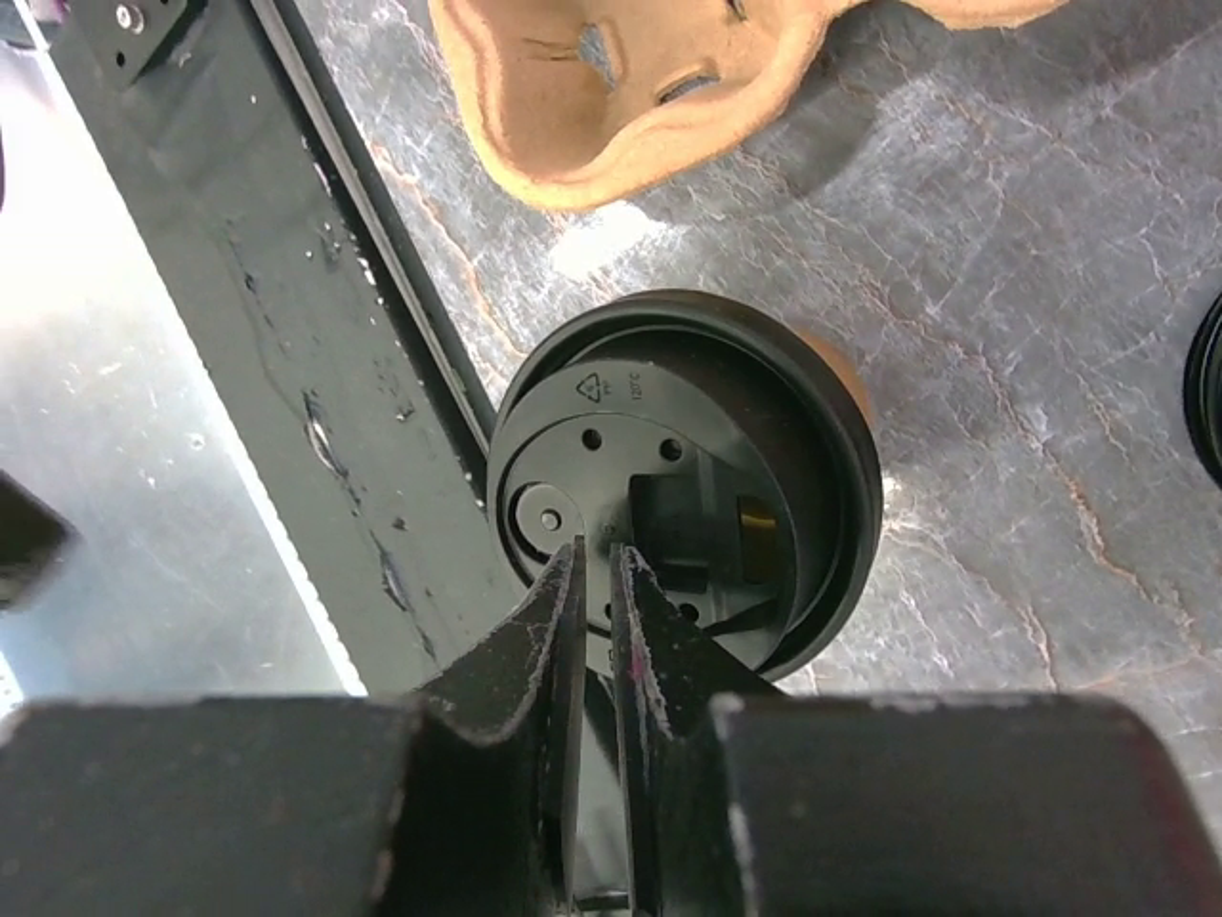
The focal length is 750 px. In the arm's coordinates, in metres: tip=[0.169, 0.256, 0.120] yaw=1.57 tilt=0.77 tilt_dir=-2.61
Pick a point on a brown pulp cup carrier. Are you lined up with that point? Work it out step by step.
Brown pulp cup carrier: pixel (575, 134)
Spot straight below the gripper: (609, 556)
Offset right in the image: about -0.051 m
Offset up in the image: about 0.100 m
Image right, in the arm's axes = (cos(yaw), sin(yaw)) = (cos(1.57), sin(1.57)) = (0.001, 1.000)
Image up, in the arm's axes = (-sin(yaw), cos(yaw)) = (-1.000, 0.001)
Move = offset right * image right + offset up * image up = -0.051 * (0.001, 1.000) + 0.100 * (-1.000, 0.001) = (-0.100, -0.051) m
New position = tip + move = (0.169, 0.256) + (-0.100, -0.051) = (0.069, 0.205) m
Distance to move = sqrt((-0.100)^2 + (-0.051)^2) = 0.112 m
Lined up (within 0.02 m)? 0.112 >= 0.02, so no
